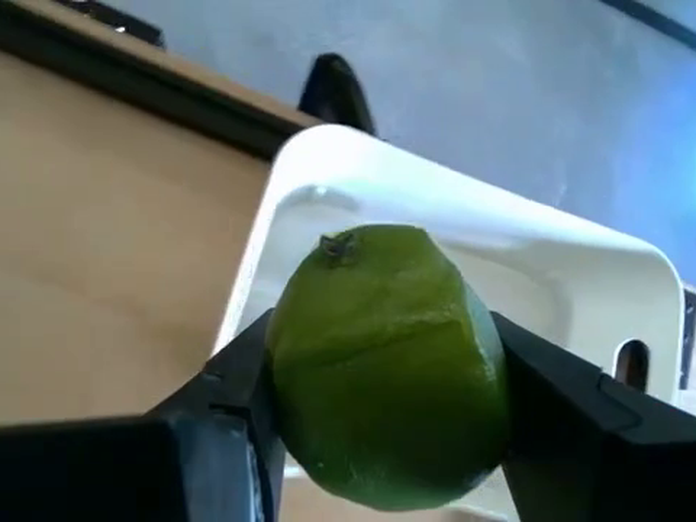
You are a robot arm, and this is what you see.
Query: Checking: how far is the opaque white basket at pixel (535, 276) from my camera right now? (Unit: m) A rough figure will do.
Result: 0.27 meters
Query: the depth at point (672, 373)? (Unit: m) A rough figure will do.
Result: 0.22 meters
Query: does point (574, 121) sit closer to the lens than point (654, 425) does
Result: no
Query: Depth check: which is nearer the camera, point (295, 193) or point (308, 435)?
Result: point (308, 435)
